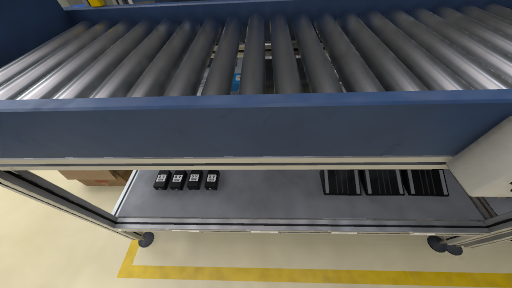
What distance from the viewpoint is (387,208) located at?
2.212 ft

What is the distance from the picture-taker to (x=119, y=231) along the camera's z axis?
0.712 metres

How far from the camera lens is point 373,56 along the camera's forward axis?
0.367 metres

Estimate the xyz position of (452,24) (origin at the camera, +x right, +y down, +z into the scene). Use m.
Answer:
(0.454, -0.276, 0.426)

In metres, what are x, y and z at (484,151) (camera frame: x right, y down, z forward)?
(0.311, 0.010, 0.250)

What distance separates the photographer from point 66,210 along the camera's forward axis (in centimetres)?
54.4

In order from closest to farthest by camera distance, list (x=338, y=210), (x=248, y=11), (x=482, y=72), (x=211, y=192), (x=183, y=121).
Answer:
(x=183, y=121) < (x=482, y=72) < (x=248, y=11) < (x=338, y=210) < (x=211, y=192)

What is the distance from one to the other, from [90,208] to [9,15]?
0.531m

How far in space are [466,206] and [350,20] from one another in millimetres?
776

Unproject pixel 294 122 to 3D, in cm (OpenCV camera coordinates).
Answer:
(5.1, -2.8, 24.4)

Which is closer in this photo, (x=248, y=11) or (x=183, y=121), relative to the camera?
(x=183, y=121)

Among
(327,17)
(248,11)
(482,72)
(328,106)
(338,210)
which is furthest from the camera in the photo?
(338,210)

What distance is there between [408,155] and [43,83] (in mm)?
647

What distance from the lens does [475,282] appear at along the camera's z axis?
0.748 metres

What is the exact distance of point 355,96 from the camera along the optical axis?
0.741ft

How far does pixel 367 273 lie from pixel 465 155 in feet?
2.472

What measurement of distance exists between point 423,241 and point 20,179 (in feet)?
4.699

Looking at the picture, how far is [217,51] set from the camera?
0.396 metres

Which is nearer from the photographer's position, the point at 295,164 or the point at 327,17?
the point at 295,164

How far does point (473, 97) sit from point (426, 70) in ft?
0.456

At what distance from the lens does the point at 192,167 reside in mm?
337

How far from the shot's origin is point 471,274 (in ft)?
2.510

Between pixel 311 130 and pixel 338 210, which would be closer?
pixel 311 130
